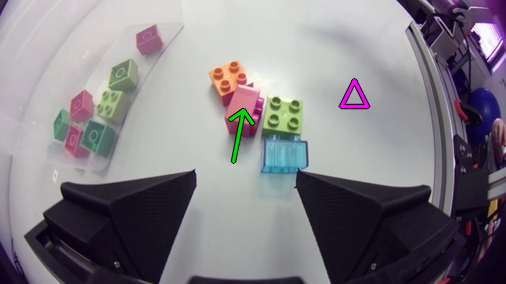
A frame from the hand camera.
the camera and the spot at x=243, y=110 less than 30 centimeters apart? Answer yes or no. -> yes
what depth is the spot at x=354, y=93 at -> around 17.3 centimeters
